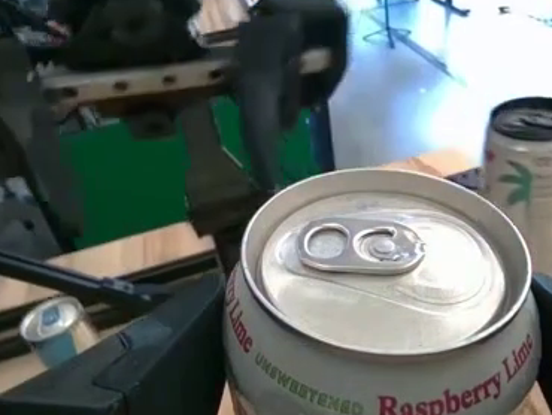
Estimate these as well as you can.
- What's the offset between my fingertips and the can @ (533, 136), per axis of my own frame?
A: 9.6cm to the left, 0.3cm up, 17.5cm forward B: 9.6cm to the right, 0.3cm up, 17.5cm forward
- B
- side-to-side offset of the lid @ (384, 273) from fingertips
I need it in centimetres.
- 0.3cm to the left
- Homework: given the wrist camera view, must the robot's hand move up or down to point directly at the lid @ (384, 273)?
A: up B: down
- A
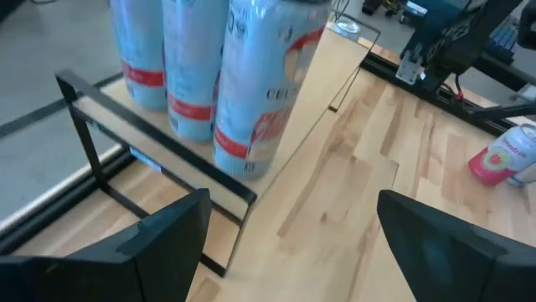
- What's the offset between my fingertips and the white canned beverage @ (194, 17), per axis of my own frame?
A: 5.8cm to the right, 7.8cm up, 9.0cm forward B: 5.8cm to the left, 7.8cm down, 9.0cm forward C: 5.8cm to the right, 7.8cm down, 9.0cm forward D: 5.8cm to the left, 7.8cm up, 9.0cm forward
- D
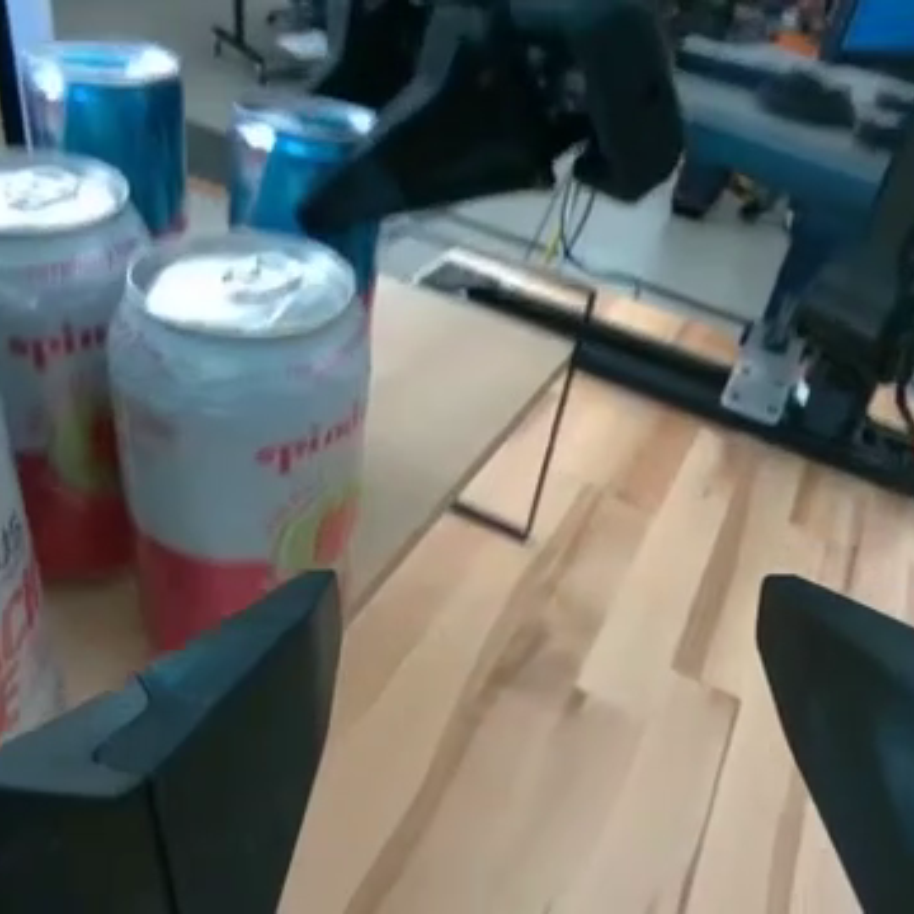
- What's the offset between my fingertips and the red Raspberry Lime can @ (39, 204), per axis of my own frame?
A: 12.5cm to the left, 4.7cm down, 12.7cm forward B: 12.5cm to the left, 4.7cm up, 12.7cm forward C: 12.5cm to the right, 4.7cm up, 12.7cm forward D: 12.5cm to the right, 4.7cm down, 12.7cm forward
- B
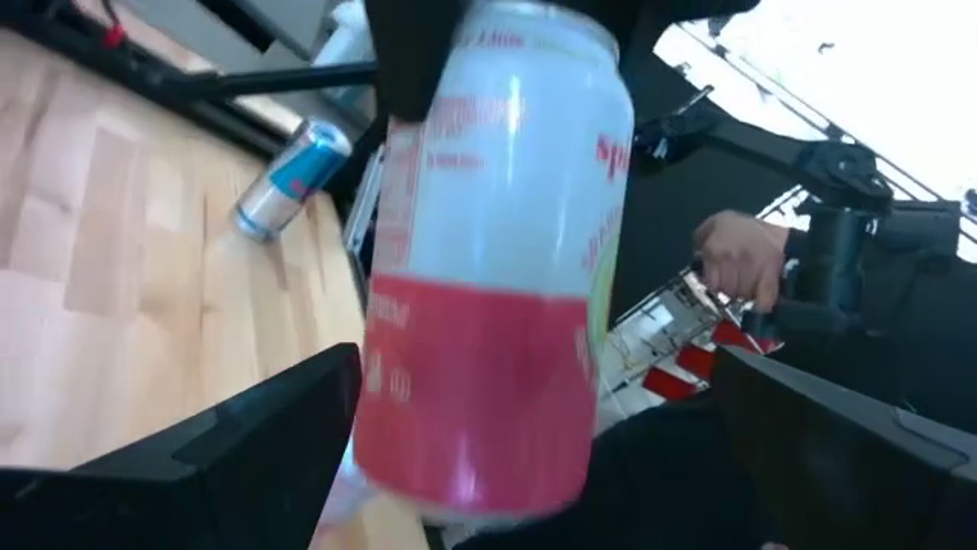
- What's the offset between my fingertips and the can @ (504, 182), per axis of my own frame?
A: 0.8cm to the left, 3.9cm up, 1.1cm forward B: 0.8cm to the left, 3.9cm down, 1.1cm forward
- A
